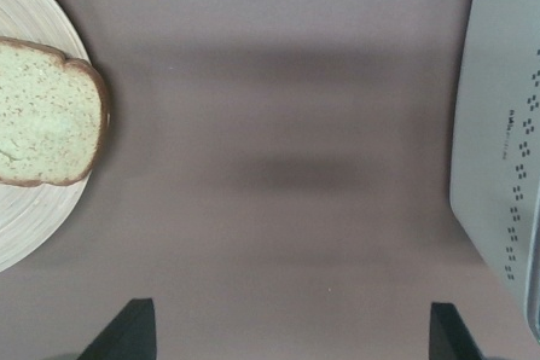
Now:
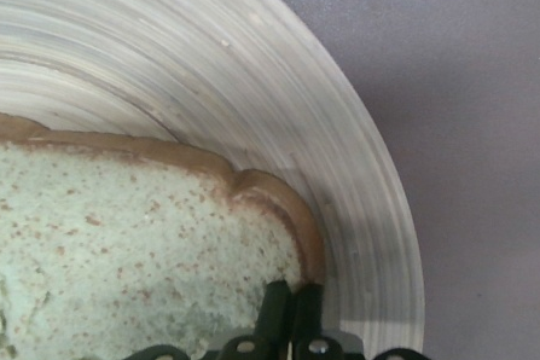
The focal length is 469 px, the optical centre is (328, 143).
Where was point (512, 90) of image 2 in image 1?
[149, 76]
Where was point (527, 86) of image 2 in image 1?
[156, 76]
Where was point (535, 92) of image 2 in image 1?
[160, 80]
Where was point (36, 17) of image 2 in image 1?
out of view
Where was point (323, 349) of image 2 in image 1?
on the gripper
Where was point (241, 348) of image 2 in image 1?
on the gripper
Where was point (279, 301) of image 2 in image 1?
on the gripper
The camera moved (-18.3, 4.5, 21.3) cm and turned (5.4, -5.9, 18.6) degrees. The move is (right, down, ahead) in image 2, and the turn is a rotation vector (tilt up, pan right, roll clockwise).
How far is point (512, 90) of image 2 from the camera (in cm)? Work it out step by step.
In image 1: (149, 76)
Lens distortion: small
Without the rotation = (149, 76) rotated by (-5.4, 5.9, -18.6) degrees = (198, 172)
Disparity in x = 198 - 512 = -314 px
Pixels from centre = 198 - 328 = -130 px
Depth = (focal length * move right - pixels from centre * move ahead) / disparity = (469 * (-18.3) - (-130) * 21.3) / (-314) = (-8582.7 - (-2769)) / (-314) = -5813.7 / (-314) = 18.5 cm
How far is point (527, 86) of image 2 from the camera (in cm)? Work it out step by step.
In image 1: (156, 76)
Lens distortion: small
Without the rotation = (156, 76) rotated by (-5.4, 5.9, -18.6) degrees = (204, 170)
Disparity in x = 204 - 527 = -323 px
Pixels from centre = 204 - 328 = -124 px
Depth = (focal length * move right - pixels from centre * move ahead) / disparity = (469 * (-18.3) - (-124) * 21.3) / (-323) = (-8582.7 - (-2641.2)) / (-323) = -5941.5 / (-323) = 18.4 cm
